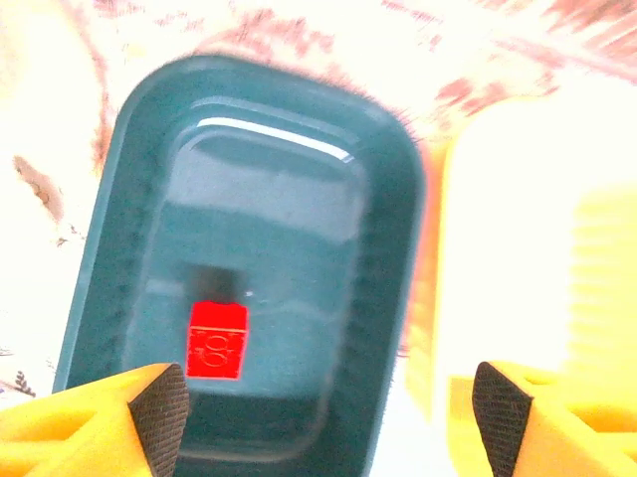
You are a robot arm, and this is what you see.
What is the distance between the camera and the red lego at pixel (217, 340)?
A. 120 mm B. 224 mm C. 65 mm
B.
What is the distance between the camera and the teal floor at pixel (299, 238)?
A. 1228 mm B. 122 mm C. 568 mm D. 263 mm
D.
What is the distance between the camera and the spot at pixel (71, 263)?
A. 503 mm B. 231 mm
B.
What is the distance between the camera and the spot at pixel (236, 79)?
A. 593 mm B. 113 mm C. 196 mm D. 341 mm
C.
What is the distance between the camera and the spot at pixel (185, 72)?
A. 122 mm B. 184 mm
B.
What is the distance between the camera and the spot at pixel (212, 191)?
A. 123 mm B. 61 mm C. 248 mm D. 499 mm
C.
